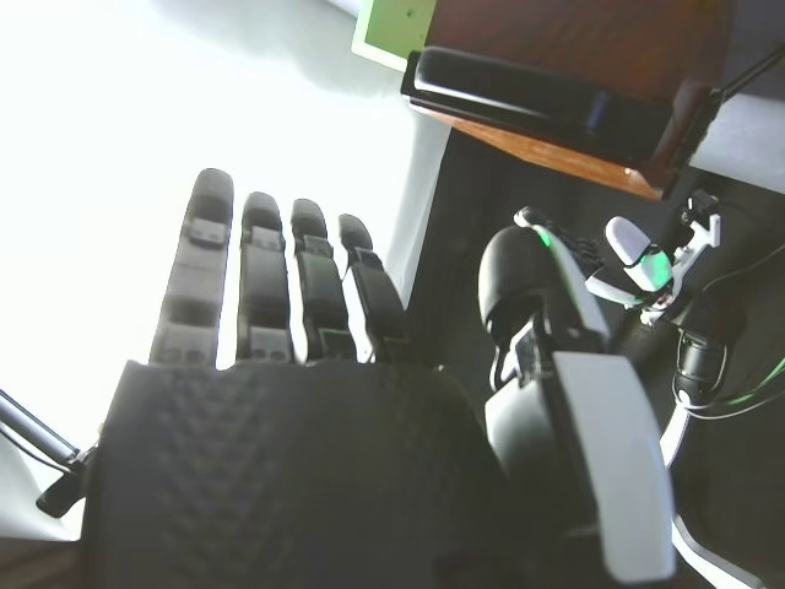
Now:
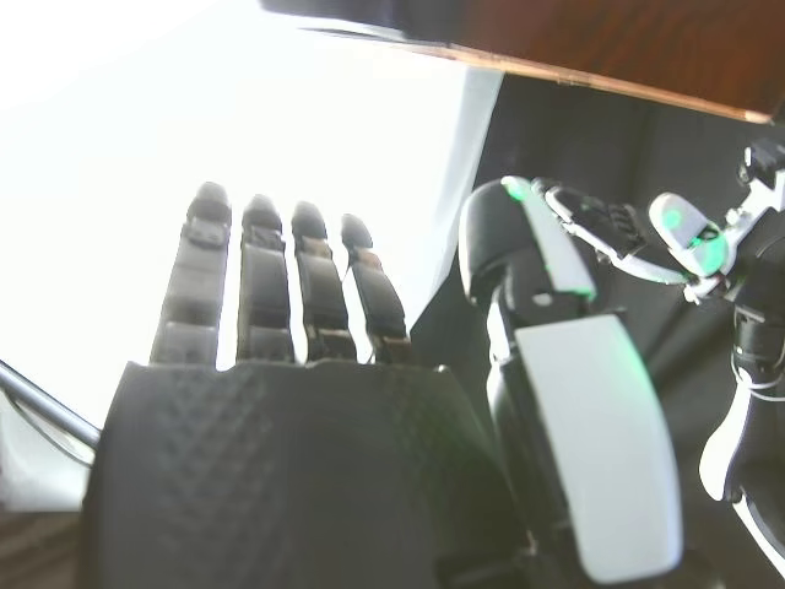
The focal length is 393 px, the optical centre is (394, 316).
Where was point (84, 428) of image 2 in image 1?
[53, 442]
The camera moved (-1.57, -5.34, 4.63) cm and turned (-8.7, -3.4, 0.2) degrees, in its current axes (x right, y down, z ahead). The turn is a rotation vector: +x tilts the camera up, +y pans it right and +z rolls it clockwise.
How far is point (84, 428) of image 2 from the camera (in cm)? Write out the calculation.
In image 1: (53, 442)
Lens distortion: too large to triangulate
Depth by eye ≈ 46.6 cm
